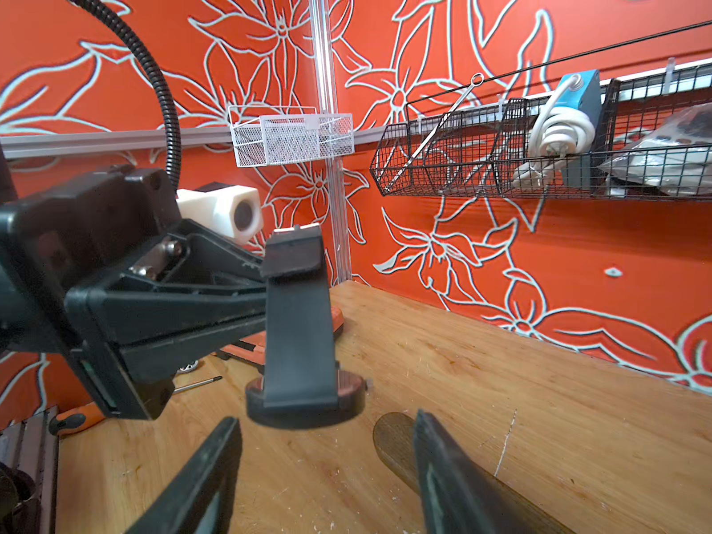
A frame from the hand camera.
Of the surface at (493, 496) and the surface at (404, 74), the one farther from the camera is the surface at (404, 74).
Measured from the camera, the surface at (581, 472) is 36.9 cm away.
Between the surface at (352, 111) and the surface at (533, 266), the nearer to the camera turns out to be the surface at (533, 266).
Measured from the camera, the surface at (59, 50) is 42.5 cm away.
